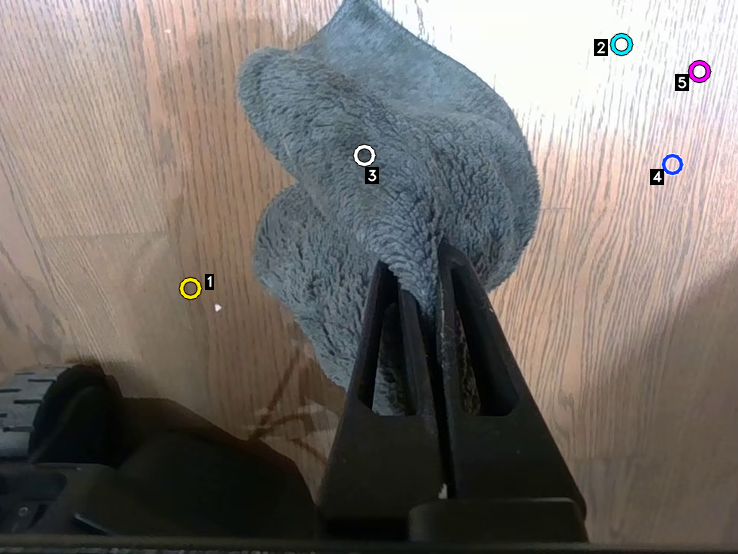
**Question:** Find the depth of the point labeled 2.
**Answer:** 40.2 cm

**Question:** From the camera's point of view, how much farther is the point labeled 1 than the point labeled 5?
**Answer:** 9.3 cm

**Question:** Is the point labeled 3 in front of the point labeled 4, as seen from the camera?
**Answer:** yes

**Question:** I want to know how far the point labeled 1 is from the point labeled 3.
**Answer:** 39.6 cm

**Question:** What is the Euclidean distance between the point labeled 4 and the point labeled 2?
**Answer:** 11.7 cm

